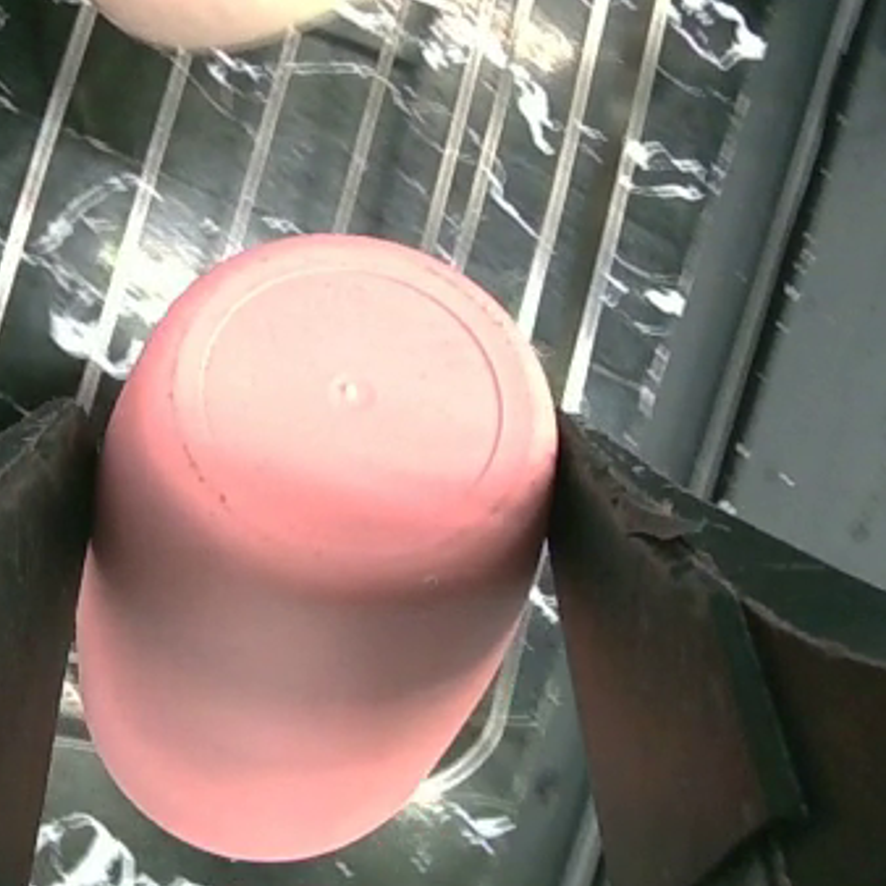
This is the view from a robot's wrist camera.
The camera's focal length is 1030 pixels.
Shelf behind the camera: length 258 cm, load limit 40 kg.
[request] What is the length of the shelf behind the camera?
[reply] The shelf behind the camera is 258 cm long.
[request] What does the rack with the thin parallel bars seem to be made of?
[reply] Metal wire
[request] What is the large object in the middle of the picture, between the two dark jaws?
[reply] An upside-down pink cup
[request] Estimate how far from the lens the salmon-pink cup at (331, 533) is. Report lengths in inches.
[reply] Approx. 4.4 inches
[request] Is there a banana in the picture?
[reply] No, there is no banana in the picture.
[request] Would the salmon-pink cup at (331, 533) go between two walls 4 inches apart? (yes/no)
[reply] Yes
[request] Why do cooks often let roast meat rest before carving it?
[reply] Resting helps the meat keep more of its juices when it is cut.
